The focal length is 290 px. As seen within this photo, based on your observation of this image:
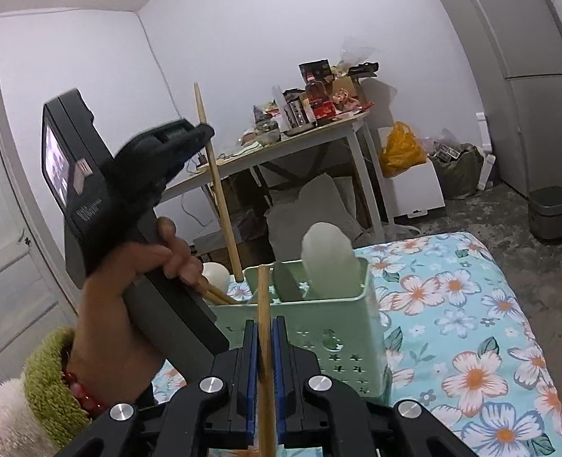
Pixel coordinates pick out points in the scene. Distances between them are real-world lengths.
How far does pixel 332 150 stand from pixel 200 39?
5.429ft

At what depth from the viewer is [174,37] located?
7.473 ft

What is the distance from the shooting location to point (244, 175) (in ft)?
7.465

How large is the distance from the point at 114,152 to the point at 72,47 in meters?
1.081

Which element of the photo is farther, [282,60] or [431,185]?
[282,60]

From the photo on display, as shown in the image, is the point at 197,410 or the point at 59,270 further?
the point at 59,270

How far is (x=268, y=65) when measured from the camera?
2.152m

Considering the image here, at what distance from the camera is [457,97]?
1716 mm

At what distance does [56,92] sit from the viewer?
1.466m

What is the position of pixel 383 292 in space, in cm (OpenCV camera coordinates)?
(14.0, 8.3, 36.8)

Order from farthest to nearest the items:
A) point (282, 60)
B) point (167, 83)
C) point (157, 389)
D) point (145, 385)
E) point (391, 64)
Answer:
point (167, 83)
point (282, 60)
point (391, 64)
point (157, 389)
point (145, 385)

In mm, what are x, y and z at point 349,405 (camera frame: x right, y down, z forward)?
(18, 43, 61)

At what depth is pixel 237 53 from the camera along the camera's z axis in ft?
7.158

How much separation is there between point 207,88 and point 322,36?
3.754 ft

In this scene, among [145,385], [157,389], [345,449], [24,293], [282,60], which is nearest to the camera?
[345,449]

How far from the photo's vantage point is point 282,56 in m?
2.081

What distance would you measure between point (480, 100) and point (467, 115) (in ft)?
0.576

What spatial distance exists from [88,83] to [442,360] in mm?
2593

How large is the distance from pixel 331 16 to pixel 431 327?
2353 mm

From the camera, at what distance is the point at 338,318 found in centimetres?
19.9

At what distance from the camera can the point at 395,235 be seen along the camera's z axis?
1.388m

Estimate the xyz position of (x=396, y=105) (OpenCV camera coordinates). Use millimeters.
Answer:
(880, -942, 1948)
